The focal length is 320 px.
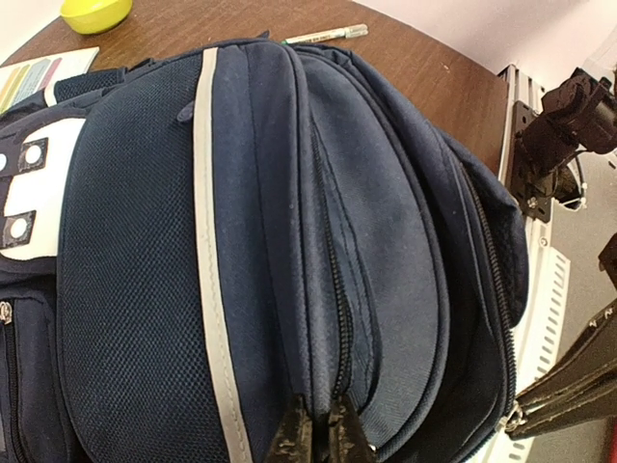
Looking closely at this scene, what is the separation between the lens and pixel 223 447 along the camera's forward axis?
0.106 metres

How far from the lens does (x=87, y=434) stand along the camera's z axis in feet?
0.387

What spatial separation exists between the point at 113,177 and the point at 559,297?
416 millimetres

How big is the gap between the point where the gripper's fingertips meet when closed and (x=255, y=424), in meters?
0.027

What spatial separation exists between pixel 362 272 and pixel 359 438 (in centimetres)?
6.1

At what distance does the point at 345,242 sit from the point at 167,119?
0.125m

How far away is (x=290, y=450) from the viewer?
6.2cm

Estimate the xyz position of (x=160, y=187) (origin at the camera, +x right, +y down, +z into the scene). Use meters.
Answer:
(-0.077, -0.027, 0.148)

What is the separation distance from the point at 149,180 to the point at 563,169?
0.484 meters

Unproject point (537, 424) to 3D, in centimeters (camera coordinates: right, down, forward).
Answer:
(8.4, 6.9, 9.0)

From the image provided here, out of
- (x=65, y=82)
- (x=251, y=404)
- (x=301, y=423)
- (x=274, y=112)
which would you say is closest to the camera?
(x=301, y=423)

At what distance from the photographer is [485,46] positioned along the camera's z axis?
17.12 inches

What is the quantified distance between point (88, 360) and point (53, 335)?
3.8cm

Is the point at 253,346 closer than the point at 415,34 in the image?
Yes

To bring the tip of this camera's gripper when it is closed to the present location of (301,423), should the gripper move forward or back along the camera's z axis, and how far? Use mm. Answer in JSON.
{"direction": "back", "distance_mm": 19}

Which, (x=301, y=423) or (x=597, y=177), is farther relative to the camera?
(x=597, y=177)

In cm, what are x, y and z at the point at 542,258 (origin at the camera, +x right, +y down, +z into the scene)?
(25.0, 1.9, 30.0)

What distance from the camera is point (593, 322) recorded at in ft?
0.380

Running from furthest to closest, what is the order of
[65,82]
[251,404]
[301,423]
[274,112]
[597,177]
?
[597,177]
[65,82]
[274,112]
[251,404]
[301,423]

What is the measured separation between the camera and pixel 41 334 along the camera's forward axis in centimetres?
13.5

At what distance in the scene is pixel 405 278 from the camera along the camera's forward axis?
117mm

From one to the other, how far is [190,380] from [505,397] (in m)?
0.122

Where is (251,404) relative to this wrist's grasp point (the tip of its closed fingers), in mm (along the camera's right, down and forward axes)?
(-24, 5, 12)

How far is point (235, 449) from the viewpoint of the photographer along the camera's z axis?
102 millimetres

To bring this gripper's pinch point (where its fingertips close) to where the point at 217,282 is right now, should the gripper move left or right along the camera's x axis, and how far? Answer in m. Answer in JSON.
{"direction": "left", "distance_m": 0.039}

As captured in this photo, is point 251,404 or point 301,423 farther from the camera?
point 251,404

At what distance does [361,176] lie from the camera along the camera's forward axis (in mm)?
131
